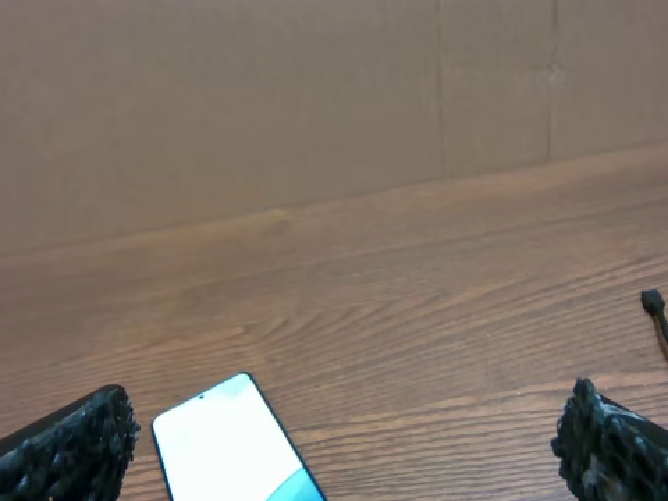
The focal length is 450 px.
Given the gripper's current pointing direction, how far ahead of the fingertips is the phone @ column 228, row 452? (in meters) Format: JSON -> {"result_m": 0.127}
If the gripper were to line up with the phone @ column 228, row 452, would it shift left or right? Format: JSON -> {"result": "left"}
